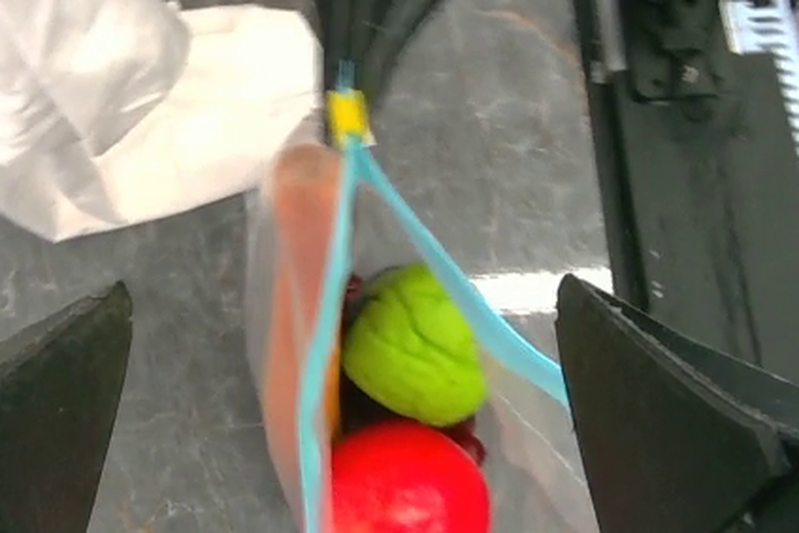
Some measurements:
fingers to the orange papaya slice at (304, 279) how far
(Unit: inches) Number only.
3.0
